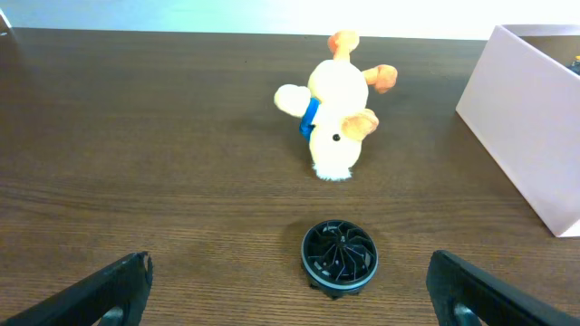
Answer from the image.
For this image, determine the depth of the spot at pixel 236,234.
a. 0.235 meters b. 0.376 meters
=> a.
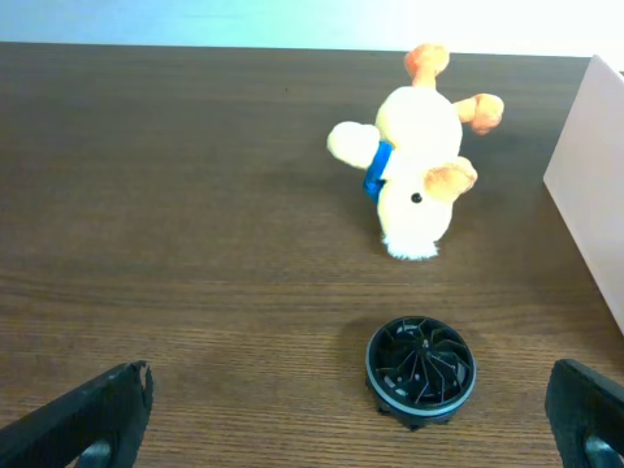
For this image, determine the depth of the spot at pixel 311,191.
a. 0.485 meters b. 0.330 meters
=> b.
